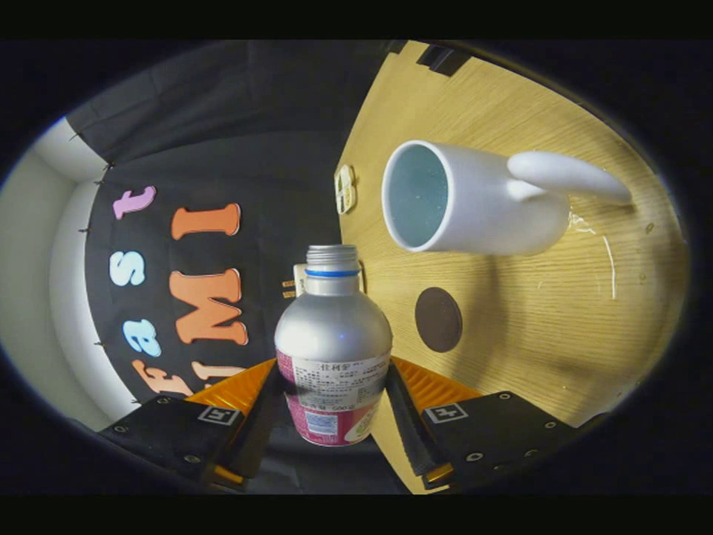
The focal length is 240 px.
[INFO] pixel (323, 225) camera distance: 94.6 cm
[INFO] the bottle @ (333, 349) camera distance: 10.2 cm
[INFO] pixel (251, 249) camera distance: 91.0 cm
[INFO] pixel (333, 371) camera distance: 10.2 cm
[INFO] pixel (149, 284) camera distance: 76.2 cm
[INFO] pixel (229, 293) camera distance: 86.9 cm
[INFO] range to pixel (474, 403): 7.3 cm
